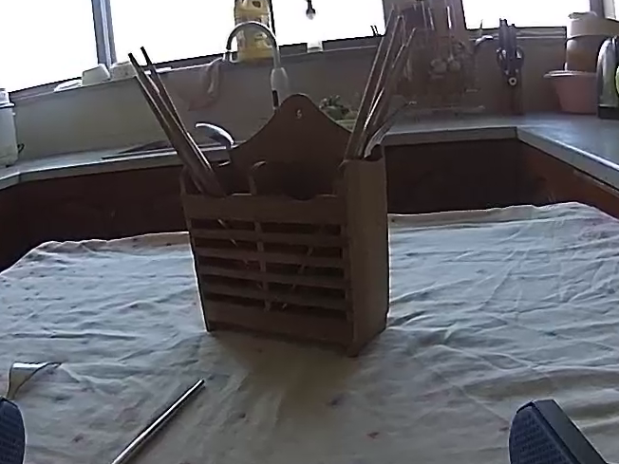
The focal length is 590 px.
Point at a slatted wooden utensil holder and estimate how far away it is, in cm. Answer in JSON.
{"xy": [290, 253], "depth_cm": 41.8}
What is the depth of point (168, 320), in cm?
50.9
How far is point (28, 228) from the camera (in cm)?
169.9
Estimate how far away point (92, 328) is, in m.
0.506
